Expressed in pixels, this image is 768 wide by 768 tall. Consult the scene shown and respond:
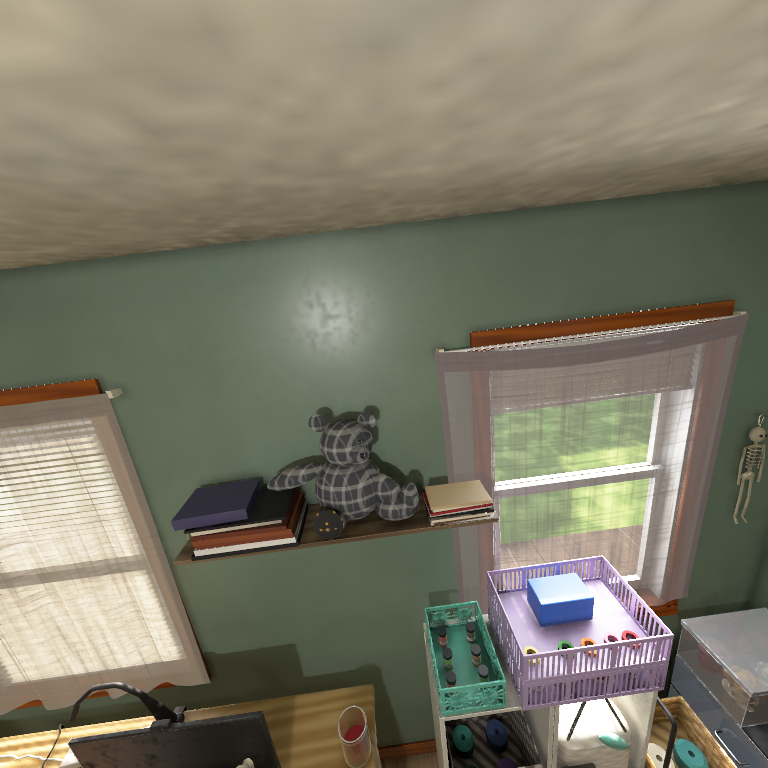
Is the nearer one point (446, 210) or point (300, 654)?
point (446, 210)

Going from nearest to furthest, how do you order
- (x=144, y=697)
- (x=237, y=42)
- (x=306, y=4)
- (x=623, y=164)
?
(x=306, y=4) → (x=237, y=42) → (x=623, y=164) → (x=144, y=697)

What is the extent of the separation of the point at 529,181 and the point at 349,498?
3.075 ft

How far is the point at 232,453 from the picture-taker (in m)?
1.121

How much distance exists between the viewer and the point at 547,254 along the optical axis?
99.4 centimetres

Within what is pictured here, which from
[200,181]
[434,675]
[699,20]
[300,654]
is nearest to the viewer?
[699,20]

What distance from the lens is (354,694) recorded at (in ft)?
4.121

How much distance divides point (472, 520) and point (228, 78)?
3.598 feet

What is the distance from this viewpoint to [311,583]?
51.06 inches

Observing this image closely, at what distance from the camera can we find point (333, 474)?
3.280ft

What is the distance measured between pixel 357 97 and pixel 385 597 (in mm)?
1557

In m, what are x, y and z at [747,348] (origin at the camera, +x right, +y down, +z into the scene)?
(1.267, -0.124, 1.117)

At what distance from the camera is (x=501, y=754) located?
1295mm

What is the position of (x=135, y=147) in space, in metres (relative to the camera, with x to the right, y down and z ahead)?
(-0.274, -0.261, 0.354)

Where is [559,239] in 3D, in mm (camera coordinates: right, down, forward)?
(539, -443, 984)

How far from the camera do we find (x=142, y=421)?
107.1cm

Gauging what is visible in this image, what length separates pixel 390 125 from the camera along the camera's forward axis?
37.3 cm

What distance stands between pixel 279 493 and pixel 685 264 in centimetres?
152.1

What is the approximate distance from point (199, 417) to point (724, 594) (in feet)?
7.661

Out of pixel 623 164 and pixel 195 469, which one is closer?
pixel 623 164

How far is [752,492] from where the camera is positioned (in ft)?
4.237

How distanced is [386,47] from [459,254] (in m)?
0.775

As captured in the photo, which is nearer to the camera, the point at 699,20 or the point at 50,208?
the point at 699,20
